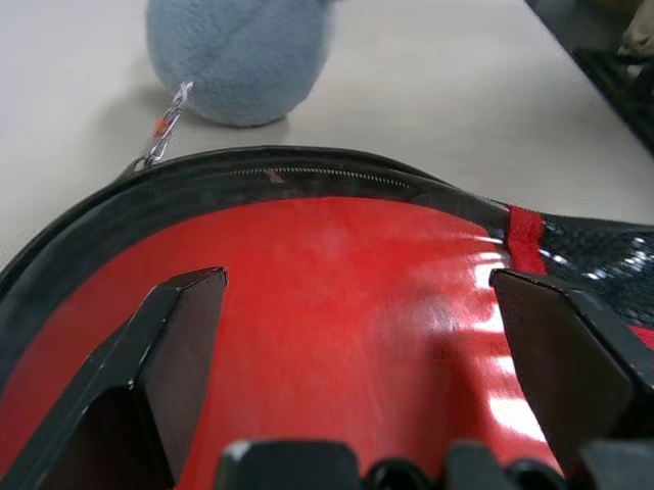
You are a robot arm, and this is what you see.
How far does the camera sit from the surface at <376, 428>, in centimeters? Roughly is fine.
10 centimeters
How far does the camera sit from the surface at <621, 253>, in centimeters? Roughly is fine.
14 centimeters
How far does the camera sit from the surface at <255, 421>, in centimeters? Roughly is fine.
9 centimeters
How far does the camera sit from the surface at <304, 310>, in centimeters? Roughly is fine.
12 centimeters
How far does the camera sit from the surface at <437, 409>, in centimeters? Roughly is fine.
10 centimeters
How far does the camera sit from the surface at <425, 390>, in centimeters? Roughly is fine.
10 centimeters
